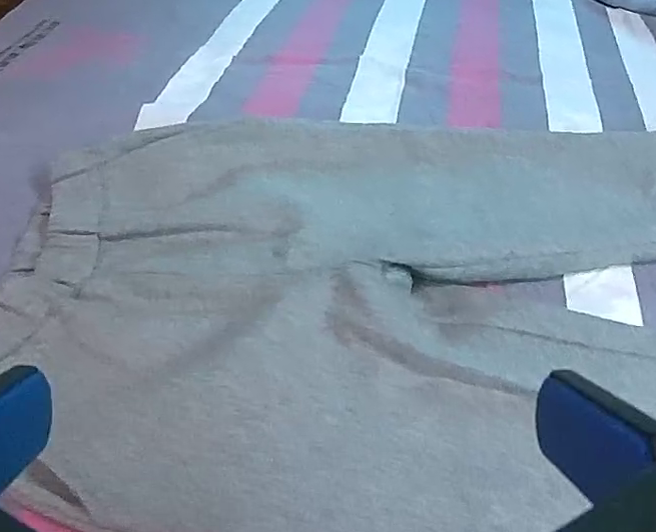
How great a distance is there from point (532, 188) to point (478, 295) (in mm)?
153

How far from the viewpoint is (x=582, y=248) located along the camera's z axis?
1.860 ft

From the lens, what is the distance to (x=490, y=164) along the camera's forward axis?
25.90 inches

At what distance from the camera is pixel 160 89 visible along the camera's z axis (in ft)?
2.586

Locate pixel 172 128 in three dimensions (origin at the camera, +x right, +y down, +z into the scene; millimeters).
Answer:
(-147, -130, 687)

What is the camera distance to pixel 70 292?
52.0 centimetres

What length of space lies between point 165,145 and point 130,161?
0.037m

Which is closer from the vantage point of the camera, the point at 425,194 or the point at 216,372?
the point at 216,372

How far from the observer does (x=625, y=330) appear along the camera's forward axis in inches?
19.40

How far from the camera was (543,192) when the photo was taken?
0.624m

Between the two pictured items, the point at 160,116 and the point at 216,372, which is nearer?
the point at 216,372

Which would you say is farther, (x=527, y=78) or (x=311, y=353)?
(x=527, y=78)

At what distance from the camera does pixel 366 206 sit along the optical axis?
2.002ft

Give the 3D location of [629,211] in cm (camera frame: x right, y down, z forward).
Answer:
(26.0, -4.3, 60.2)

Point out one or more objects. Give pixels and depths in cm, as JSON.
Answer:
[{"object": "striped bed sheet", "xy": [416, 19], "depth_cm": 92.7}, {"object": "grey pants", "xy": [274, 320], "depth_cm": 48.8}]

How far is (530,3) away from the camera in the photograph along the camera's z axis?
38.56 inches

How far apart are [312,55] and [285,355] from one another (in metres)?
0.485
